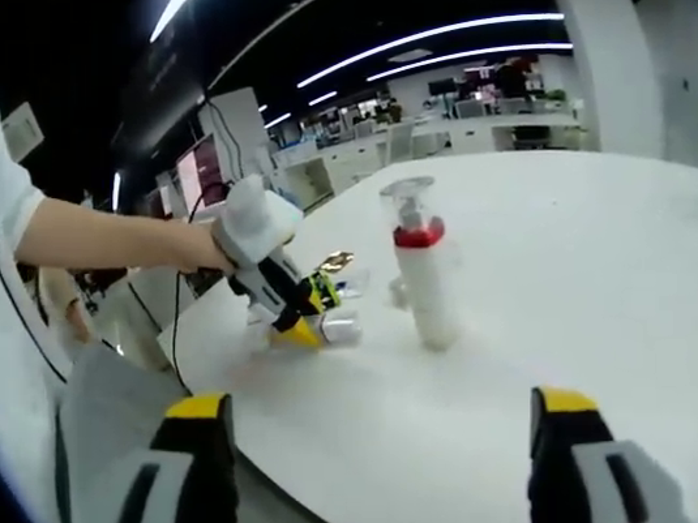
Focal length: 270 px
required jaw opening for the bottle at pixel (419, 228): 4 cm
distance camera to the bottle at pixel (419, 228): 21 cm
